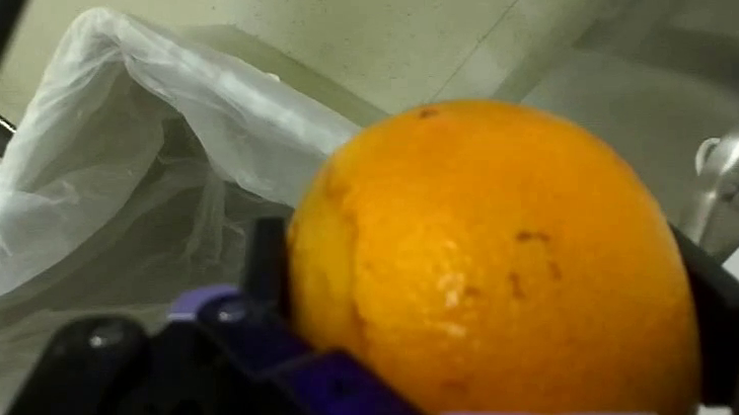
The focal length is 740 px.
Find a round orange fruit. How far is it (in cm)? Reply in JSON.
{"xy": [488, 267], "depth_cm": 11.8}
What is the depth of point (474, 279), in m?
0.117
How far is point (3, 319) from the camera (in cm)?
74.6
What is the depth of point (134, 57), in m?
0.599
